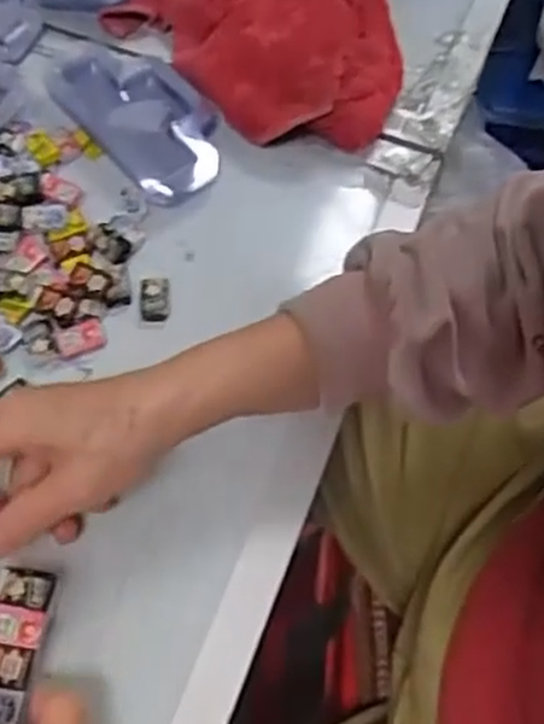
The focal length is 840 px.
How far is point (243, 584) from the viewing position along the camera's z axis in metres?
0.438

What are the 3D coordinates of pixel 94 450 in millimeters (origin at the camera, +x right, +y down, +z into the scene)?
(-80, 40, 378)

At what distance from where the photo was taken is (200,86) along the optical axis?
560 millimetres

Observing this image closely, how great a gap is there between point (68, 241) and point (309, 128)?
6.95 inches

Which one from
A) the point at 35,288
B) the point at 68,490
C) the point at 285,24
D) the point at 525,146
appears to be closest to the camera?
the point at 68,490

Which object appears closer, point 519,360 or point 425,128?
point 519,360

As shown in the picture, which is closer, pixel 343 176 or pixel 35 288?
pixel 35 288

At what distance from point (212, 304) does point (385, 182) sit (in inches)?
5.83

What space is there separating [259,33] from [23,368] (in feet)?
0.899

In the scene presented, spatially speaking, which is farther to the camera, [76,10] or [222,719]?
[76,10]

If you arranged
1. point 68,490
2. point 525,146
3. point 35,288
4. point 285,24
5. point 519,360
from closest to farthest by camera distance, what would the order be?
1. point 68,490
2. point 519,360
3. point 35,288
4. point 285,24
5. point 525,146

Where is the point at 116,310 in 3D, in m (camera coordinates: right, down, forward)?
(-0.093, -0.031, 0.497)

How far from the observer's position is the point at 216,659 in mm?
422

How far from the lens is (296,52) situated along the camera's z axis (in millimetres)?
534

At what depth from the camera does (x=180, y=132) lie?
0.537 metres

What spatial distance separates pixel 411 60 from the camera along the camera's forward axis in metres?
0.610

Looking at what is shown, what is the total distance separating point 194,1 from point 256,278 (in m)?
0.215

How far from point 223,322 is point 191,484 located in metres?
0.112

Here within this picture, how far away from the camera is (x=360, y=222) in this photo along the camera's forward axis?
556 millimetres

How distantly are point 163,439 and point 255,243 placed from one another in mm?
190

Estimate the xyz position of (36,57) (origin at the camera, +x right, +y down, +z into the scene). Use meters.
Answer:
(-0.170, -0.220, 0.578)

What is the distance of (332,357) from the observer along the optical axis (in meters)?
0.408

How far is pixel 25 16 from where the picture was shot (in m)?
0.589
